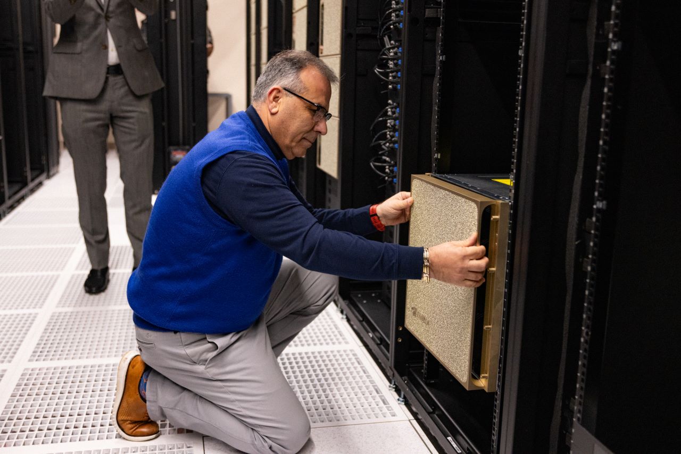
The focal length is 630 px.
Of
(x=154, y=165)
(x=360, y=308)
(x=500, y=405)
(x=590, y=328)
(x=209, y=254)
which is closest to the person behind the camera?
(x=590, y=328)

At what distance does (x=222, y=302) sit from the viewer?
1.80m

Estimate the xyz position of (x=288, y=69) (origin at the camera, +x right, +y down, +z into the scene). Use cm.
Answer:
(-14, -42, 168)

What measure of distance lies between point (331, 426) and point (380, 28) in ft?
5.46

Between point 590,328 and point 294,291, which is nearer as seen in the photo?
point 590,328

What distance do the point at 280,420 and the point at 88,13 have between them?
7.33 ft

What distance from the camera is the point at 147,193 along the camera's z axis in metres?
3.23

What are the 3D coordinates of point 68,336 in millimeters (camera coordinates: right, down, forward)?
(-1137, 459, 2625)

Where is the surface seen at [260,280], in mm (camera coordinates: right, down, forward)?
(-235, 158, 1839)

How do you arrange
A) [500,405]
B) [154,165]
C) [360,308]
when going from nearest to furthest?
[500,405] < [360,308] < [154,165]

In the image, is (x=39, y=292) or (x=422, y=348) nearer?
(x=422, y=348)

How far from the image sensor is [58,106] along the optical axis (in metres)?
7.67

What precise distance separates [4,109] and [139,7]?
9.13 feet

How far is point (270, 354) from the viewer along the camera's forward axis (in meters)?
1.91

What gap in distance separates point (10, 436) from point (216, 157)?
1072 mm

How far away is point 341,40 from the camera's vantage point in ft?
8.96

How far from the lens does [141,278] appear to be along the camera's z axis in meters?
1.87

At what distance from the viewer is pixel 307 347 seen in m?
2.60

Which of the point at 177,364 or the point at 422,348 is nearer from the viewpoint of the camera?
the point at 177,364

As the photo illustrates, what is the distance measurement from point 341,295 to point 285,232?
59.1 inches

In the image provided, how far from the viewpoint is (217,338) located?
1.83 m

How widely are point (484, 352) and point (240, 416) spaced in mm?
743

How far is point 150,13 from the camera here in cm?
318
